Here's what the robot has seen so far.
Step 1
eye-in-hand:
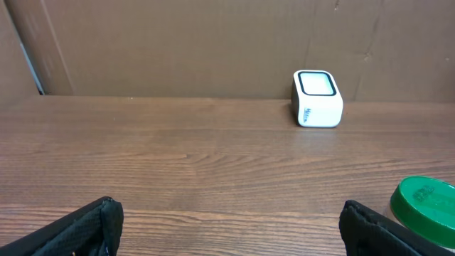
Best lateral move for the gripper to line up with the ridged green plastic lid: right.
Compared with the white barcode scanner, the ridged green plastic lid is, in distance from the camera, closer.
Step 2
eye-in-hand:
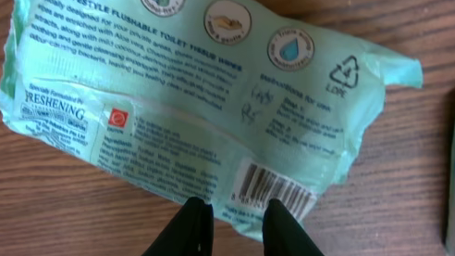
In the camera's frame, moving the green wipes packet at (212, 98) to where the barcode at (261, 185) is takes 1.7 cm to the right, 3.0 cm down and 0.8 cm forward.
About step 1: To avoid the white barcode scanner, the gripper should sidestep left.
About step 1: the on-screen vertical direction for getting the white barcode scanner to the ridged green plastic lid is down
